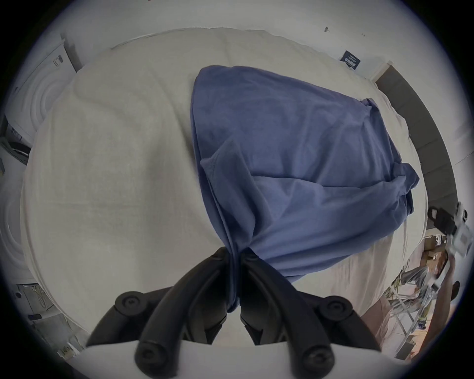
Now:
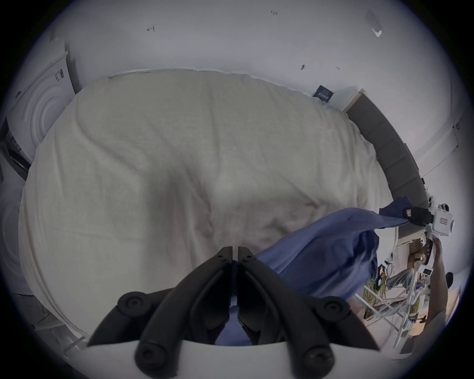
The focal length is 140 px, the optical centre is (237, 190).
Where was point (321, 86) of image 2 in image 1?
[347, 52]
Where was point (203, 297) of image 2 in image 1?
on the gripper
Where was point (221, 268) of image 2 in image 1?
on the gripper
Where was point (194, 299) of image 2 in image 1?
on the gripper
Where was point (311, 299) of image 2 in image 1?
on the gripper
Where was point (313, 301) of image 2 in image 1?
on the gripper
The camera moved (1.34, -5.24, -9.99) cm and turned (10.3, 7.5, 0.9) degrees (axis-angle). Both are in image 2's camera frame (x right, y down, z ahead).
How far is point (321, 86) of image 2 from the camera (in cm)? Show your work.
In image 1: (347, 52)
Lens distortion: too large to triangulate
Depth by eye: about 77.7 cm
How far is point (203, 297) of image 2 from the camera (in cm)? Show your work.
In image 1: it moves with the camera, so can't triangulate
Depth by eye: about 5.4 cm
